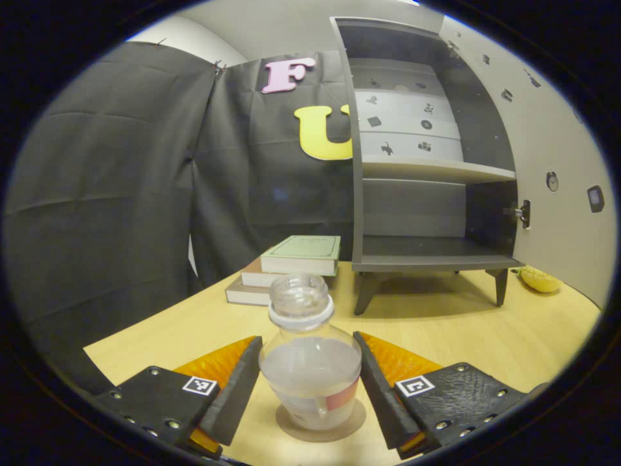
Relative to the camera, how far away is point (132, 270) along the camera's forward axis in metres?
0.568

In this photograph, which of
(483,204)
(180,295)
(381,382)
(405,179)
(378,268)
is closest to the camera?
(381,382)

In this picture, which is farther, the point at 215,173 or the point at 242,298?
the point at 215,173

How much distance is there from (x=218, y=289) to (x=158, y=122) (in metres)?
0.853

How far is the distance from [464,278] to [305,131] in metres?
0.895

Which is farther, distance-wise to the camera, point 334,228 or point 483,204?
point 334,228

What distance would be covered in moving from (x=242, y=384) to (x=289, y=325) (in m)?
0.054

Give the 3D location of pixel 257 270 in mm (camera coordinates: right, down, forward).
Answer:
(-135, 107, 502)

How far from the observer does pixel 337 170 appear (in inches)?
31.04

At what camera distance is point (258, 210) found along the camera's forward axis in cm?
87.5

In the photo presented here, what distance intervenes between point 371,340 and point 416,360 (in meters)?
0.039

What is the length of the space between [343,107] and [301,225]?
2.095ft

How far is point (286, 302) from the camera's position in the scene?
0.302ft

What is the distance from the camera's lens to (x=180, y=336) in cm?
30.6

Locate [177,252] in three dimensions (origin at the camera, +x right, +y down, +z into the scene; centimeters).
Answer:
(-58.7, 9.8, 77.6)

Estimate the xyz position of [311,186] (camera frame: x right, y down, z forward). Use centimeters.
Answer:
(0.4, -21.6, 81.8)

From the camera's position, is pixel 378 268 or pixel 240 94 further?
pixel 240 94

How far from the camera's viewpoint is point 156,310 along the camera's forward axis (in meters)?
0.647

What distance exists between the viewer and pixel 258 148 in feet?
2.725

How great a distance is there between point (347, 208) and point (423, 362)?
0.747 m

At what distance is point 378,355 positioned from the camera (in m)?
0.103

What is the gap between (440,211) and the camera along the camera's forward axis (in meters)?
0.557

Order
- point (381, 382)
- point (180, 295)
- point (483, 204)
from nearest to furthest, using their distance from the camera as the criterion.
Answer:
point (381, 382)
point (483, 204)
point (180, 295)
